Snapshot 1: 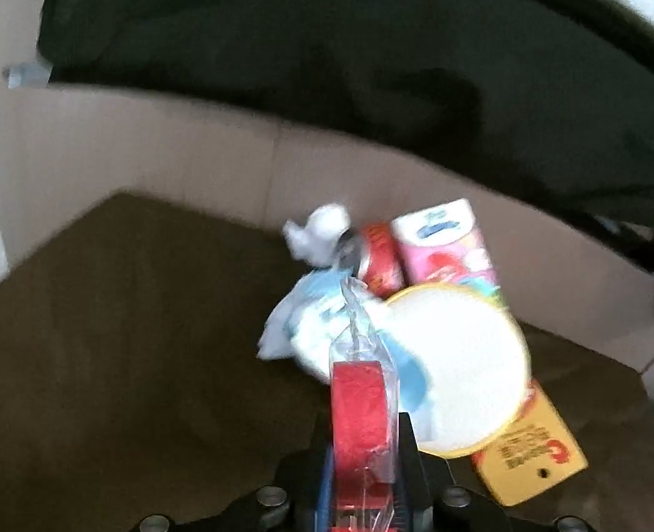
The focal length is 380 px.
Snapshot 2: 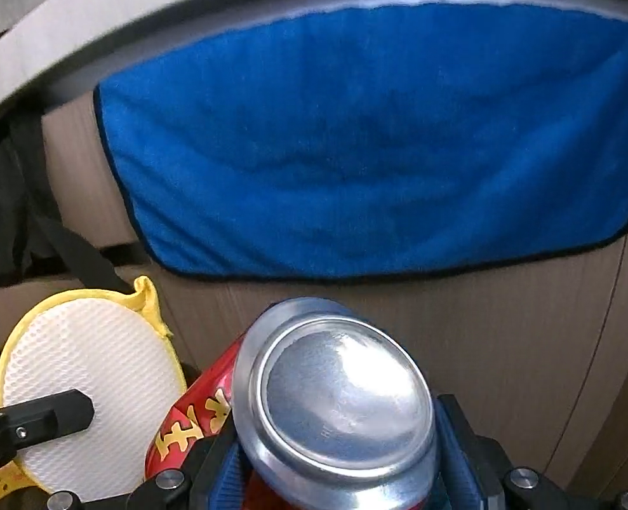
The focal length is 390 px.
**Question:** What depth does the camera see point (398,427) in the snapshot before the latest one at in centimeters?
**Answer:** About 10.4 centimeters.

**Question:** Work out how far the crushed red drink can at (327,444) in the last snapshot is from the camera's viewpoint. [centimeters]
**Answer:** About 8.2 centimeters.

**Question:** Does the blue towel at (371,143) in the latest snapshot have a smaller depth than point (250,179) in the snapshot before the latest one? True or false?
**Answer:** True.

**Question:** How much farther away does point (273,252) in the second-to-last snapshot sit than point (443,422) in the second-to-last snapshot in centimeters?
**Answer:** About 13.5 centimeters.

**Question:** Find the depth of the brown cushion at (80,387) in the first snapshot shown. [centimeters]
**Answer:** About 17.3 centimeters.

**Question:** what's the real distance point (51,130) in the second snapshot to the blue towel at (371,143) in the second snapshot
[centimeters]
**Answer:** About 25.7 centimeters.

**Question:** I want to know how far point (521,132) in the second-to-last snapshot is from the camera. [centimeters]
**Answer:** About 23.5 centimeters.

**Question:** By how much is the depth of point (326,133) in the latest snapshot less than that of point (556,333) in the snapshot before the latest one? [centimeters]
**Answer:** 10.7 centimeters.

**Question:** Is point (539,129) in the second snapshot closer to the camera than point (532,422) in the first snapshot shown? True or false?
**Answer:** True.

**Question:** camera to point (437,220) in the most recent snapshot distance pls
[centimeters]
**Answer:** About 22.5 centimeters.

